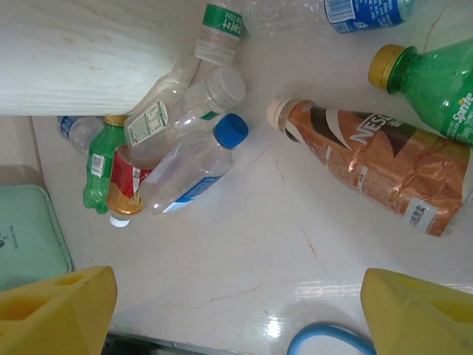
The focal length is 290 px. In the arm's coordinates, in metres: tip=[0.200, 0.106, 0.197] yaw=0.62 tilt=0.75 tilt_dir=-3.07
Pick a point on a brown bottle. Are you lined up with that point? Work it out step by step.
Brown bottle: at (369, 166)
Where the gripper would land if lowered vertically: (378, 201)
Error right in the image ≈ 0.006 m (as if seen from straight overhead; perspective puts the point's pixel left of the landing spot)
Error up in the image ≈ 0.031 m
Image right, in the arm's axes = (cos(yaw), sin(yaw)) = (cos(0.62), sin(0.62)) = (0.814, 0.581)
Image up, in the arm's axes = (-sin(yaw), cos(yaw)) = (-0.581, 0.814)
Move = error right * image right + error up * image up = 0.006 * (0.814, 0.581) + 0.031 * (-0.581, 0.814) = (-0.013, 0.029) m
Target = tip + move = (0.200, 0.106) + (-0.013, 0.029) = (0.187, 0.135) m
Distance to move = sqrt((-0.013)^2 + 0.029^2) = 0.032 m
Lined up (within 0.02 m)? 0.032 >= 0.02, so no
